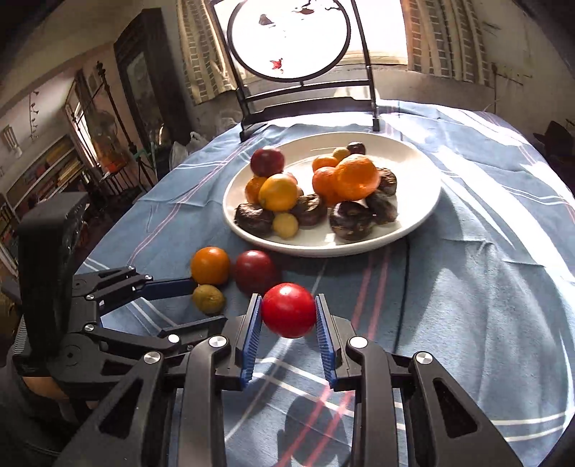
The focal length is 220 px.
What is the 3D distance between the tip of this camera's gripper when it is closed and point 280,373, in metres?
0.053

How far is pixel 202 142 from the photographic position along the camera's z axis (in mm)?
1208

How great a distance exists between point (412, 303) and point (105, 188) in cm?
398.2

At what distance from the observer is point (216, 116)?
1.245 metres

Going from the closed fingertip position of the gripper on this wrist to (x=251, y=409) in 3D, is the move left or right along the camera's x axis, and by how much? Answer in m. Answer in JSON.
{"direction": "left", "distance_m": 0.027}

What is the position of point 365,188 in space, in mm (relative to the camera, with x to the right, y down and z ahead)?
(67, -50, 182)

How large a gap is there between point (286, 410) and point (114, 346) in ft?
0.377

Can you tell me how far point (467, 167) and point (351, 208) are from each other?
0.248 metres

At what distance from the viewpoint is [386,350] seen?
129mm

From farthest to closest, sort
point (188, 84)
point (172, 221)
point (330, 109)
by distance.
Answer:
point (188, 84), point (330, 109), point (172, 221)

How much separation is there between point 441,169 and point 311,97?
1.110 metres

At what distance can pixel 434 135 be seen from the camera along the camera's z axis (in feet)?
1.123

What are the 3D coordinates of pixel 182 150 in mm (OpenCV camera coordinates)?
(-663, -589, 1175)

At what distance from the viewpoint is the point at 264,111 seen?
0.532 m

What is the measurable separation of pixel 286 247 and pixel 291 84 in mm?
1276

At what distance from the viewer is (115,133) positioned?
154.9cm

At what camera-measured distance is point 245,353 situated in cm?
7.9

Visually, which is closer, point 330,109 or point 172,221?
point 172,221

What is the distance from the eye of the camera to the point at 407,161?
250mm

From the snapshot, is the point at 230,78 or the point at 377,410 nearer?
the point at 377,410

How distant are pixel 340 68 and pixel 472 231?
1176mm

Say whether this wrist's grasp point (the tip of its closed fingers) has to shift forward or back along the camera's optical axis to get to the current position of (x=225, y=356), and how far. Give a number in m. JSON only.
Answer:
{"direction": "back", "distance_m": 0.054}

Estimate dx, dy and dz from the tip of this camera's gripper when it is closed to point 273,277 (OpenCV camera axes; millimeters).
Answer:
(-14, -10, 48)

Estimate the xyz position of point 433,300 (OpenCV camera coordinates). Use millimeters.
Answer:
(106, 40, 133)

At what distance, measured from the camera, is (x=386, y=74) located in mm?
797

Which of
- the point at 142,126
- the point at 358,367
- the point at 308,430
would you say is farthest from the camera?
the point at 142,126

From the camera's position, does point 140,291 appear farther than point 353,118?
No
